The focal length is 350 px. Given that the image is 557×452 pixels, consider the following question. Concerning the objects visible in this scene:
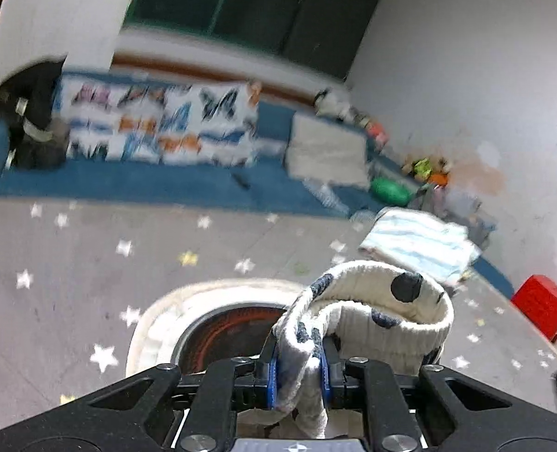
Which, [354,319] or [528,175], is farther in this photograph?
[528,175]

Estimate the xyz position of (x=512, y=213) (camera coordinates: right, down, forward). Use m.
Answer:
(1.404, -0.109, 1.744)

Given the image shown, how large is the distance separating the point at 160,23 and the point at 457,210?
8.038 ft

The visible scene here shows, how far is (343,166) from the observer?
7.332 ft

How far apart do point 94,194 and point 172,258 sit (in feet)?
2.994

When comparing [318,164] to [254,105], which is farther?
[318,164]

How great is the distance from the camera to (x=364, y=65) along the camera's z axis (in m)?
2.944

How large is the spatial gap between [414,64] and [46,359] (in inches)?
115.31

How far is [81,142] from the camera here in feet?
4.574

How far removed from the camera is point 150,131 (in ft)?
5.393

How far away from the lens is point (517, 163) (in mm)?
1724

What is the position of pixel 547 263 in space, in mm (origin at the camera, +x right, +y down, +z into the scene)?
(1519, 171, 1519)

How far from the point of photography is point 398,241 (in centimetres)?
64.0

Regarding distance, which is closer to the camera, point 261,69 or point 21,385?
point 21,385

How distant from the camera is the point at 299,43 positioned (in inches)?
108.54

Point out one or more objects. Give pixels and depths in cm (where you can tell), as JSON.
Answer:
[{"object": "blue sofa", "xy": [149, 178], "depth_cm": 139.8}, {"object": "folded striped cloth", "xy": [421, 242], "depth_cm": 63.2}, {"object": "white polka-dot garment", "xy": [370, 312]}, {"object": "star-patterned table", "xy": [42, 270], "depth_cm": 32.0}, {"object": "round cooktop", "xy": [223, 335], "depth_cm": 34.0}]

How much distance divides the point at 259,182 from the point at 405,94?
1.582 meters

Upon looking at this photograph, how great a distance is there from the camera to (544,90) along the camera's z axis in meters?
1.537
